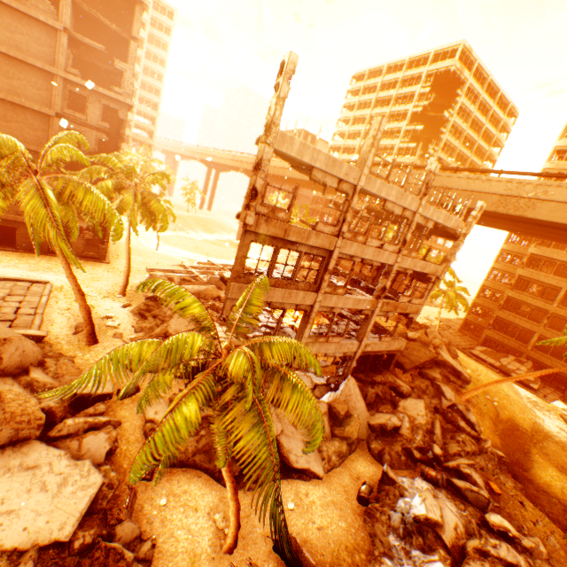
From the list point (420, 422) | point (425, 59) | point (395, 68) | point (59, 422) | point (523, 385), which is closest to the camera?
point (59, 422)

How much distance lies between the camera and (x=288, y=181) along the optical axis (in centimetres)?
6147

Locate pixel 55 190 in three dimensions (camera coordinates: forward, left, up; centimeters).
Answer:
(1423, 1145, 469)

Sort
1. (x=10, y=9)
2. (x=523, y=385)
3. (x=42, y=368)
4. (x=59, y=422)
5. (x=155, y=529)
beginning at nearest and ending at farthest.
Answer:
(x=155, y=529) → (x=59, y=422) → (x=42, y=368) → (x=10, y=9) → (x=523, y=385)

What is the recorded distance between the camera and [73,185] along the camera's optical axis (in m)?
14.1

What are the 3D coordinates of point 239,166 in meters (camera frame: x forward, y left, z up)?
(68.81, 10.64, 28.28)

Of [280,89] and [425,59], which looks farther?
[425,59]

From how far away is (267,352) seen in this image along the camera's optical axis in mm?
7051

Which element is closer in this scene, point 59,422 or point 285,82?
point 285,82

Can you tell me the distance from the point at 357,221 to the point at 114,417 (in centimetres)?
2463

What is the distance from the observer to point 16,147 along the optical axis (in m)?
11.9

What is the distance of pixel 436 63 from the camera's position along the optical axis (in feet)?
155

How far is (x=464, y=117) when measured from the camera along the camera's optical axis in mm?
50594

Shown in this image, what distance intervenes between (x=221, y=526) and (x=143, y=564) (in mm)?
2463

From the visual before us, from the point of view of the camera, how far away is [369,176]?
13438mm

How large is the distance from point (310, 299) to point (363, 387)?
767 centimetres

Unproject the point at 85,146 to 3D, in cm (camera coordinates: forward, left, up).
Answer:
(1593, 1113, 769)

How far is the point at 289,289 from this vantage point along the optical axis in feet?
45.2

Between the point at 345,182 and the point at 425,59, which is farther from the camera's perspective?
the point at 425,59

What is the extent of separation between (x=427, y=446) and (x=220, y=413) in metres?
13.7

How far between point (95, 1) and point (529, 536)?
5268cm

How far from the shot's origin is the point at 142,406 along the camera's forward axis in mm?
7590

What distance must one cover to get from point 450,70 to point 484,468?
5545cm
